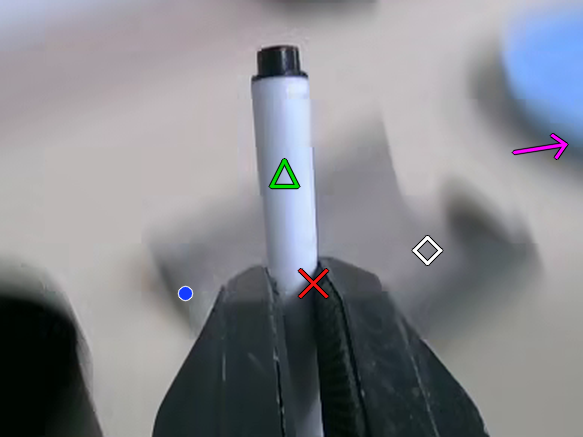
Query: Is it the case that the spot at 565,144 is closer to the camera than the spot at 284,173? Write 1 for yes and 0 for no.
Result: 0
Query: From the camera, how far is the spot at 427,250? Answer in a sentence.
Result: The camera is 321 mm from the spot at 427,250.
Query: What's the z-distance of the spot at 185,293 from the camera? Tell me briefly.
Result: Depth: 302 mm.
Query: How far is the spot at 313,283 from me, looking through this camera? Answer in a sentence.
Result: It's about 95 mm away.
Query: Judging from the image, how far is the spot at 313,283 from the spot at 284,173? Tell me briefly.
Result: Close to 18 mm.
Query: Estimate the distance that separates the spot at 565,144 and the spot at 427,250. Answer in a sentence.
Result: It's about 131 mm.
